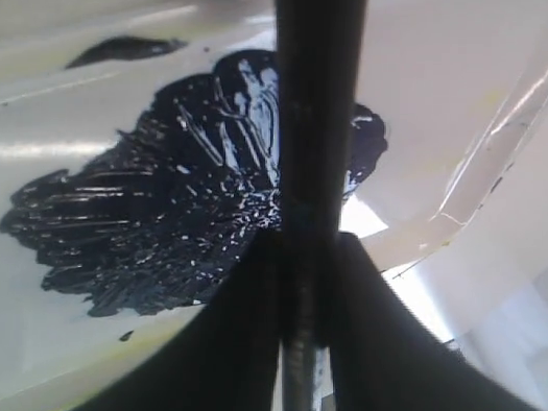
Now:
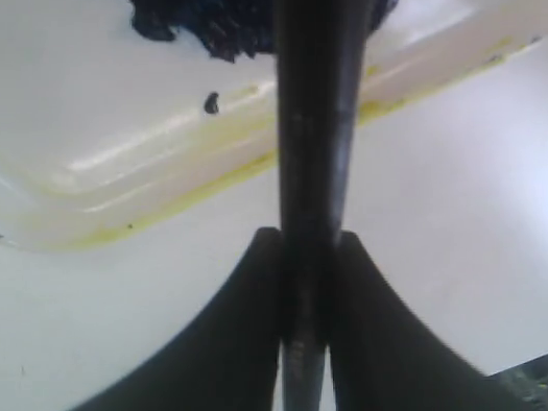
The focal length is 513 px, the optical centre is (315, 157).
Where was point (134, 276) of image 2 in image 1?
out of view
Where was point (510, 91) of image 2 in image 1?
hidden
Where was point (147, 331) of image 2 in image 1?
out of view
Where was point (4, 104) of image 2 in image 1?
out of view
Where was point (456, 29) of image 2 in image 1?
hidden
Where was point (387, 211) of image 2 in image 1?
hidden
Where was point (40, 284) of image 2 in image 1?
out of view
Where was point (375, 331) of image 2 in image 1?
on the gripper
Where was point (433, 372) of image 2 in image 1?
on the gripper
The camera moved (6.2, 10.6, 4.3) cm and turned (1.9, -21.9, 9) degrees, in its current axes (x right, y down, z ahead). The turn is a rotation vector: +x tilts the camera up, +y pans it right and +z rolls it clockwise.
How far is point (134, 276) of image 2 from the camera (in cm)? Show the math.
In image 1: out of view, so can't triangulate
Depth by eye ≈ 20.9 cm
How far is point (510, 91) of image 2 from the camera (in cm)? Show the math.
In image 1: hidden, so can't triangulate
Depth by eye ≈ 21.1 cm
